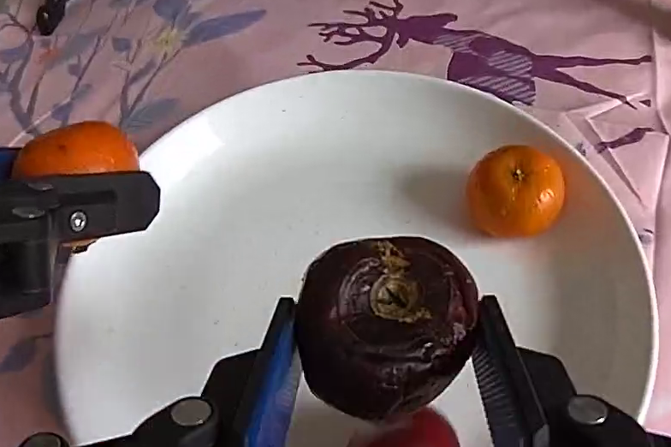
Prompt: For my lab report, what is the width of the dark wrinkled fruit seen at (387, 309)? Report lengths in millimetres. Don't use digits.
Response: Thirty-eight millimetres.

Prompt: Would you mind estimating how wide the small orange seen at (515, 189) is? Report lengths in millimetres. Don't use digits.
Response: Forty-five millimetres.

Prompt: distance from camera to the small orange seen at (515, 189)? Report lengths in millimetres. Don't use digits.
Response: Two hundred twenty-three millimetres.

